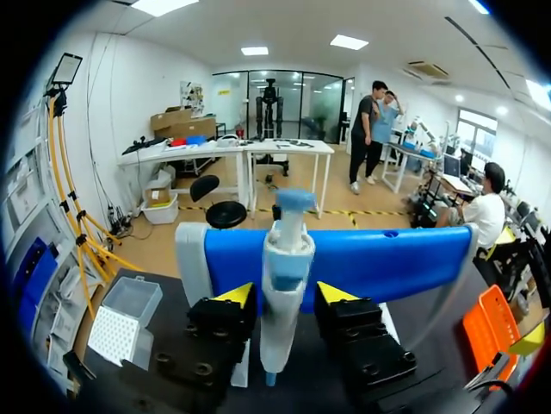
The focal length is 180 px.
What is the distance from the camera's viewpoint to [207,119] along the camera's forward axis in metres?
2.695

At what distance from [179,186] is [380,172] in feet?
12.530

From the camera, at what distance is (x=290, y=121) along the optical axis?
5062mm

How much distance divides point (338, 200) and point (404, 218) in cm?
93.2

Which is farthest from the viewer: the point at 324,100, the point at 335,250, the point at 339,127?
the point at 339,127

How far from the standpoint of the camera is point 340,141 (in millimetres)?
5364

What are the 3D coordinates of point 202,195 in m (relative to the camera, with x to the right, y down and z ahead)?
(-0.611, -0.152, 1.269)

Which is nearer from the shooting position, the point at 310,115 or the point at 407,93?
the point at 407,93

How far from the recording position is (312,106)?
15.699ft

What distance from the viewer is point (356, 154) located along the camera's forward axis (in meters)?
2.267

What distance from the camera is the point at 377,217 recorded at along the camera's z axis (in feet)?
6.647

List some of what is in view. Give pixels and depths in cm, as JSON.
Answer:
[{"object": "pipette", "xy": [284, 285], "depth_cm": 8.5}]

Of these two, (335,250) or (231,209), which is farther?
(231,209)

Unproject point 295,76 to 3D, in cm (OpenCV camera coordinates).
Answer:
(33.1, -409.2, 423.1)

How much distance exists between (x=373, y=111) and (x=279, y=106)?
1.427m

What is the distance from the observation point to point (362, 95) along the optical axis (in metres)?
3.344

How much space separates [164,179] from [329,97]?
497.3 cm

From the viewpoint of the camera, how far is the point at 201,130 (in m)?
2.540
